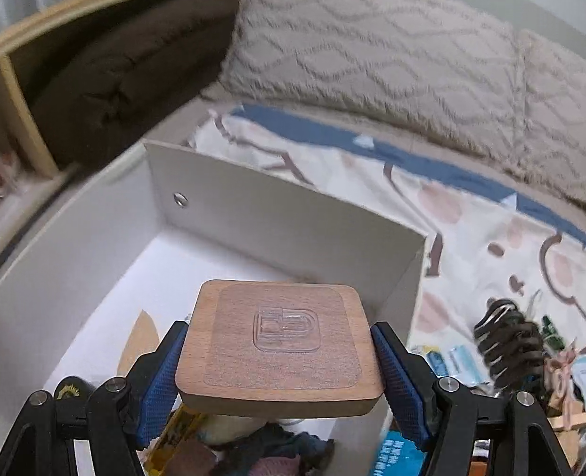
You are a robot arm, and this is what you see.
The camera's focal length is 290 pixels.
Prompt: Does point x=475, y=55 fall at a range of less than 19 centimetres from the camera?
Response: No

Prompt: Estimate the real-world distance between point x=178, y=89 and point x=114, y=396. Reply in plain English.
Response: About 57.6 centimetres.

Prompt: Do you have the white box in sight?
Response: Yes

